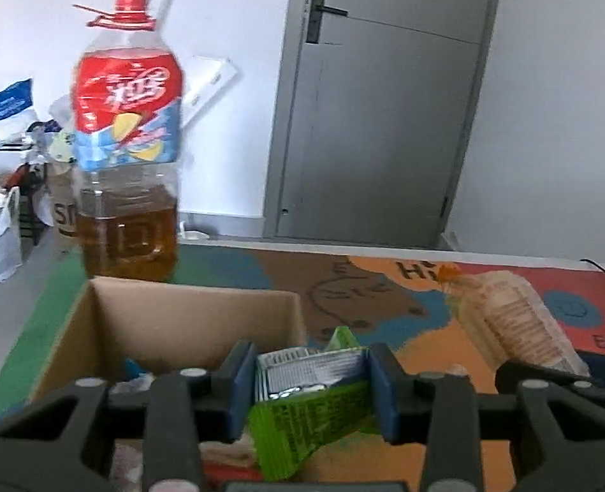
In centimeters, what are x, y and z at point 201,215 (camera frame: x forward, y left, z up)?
(212.4, 45.8, 13.9)

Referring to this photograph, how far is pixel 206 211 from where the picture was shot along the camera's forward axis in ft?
6.959

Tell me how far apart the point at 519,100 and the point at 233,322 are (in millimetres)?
1685

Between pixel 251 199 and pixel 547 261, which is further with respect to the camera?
pixel 251 199

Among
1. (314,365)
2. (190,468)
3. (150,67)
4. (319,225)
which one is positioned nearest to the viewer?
(190,468)

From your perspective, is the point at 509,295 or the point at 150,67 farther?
the point at 150,67

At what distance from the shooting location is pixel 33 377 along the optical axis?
0.350 metres

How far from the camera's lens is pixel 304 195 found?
7.024ft

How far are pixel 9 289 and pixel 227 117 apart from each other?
112.9cm

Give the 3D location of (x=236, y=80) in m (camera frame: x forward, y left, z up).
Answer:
(1.849, 0.271, 0.677)

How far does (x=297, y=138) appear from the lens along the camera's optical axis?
2.005 meters

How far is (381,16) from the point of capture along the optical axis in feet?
5.839

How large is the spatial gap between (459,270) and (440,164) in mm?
1616

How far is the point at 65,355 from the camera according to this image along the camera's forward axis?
10.60 inches

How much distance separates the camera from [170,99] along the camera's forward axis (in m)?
0.417

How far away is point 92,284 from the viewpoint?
0.323 m

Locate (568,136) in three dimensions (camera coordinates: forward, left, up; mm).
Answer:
(1346, -866, 357)

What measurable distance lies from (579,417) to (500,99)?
77.63 inches

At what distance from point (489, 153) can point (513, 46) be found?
46.9cm

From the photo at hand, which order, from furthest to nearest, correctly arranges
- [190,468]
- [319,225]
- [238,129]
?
[319,225] > [238,129] > [190,468]

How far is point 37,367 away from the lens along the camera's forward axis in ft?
1.183

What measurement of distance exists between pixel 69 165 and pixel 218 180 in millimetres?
683
